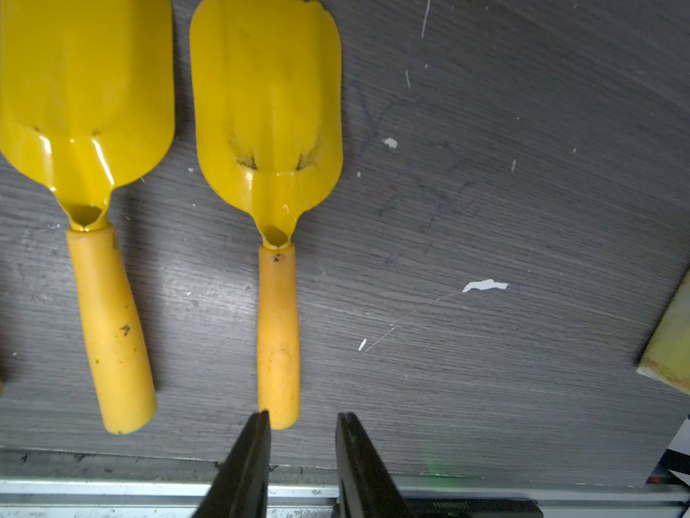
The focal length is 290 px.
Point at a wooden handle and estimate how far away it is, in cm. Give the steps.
Pixel: (115, 346)
Edges: (90, 231), (134, 430)
Apparent span = sqrt((134 - 90)**2 + (430 - 231)**2) = 204 px
Actual span ~ 9.4 cm
Depth = focal length * actual span / apparent span = 290 * 9.4 / 204 = 13.4 cm
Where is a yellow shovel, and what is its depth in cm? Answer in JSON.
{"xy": [265, 47], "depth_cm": 11.0}
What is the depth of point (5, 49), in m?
0.099
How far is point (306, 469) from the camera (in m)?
0.209
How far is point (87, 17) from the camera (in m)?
0.103
